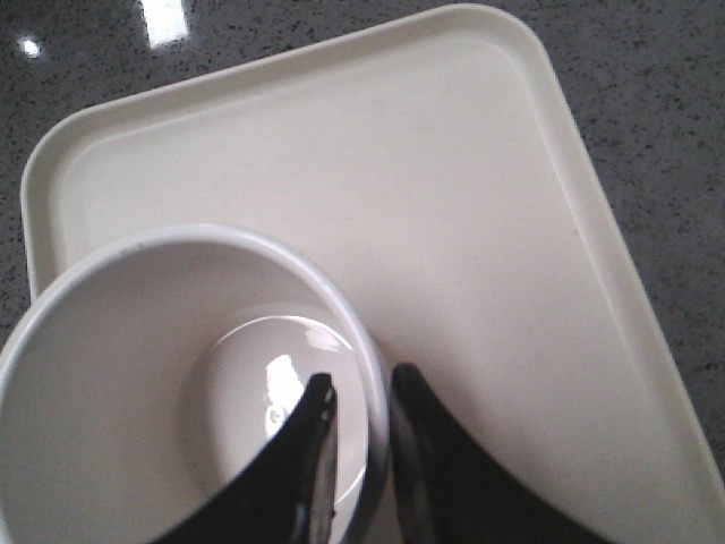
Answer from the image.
* **closer: point <33, 35> or point <241, 504>:** Point <241, 504>
* **closer: point <674, 336> or point <202, 469>:** Point <202, 469>
* **closer: point <614, 118> or point <235, 393>:** Point <235, 393>
